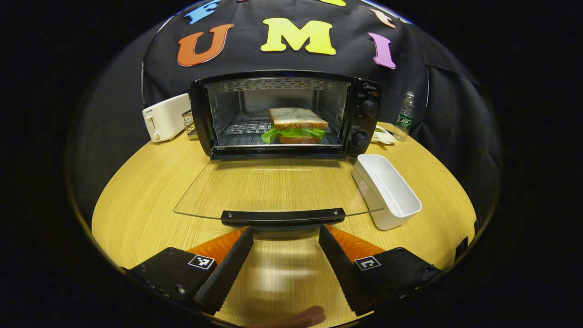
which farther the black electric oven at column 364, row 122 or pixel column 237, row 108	pixel column 237, row 108
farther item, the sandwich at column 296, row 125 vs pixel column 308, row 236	sandwich at column 296, row 125
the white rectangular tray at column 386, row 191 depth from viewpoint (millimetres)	223
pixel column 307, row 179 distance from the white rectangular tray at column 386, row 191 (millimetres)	156
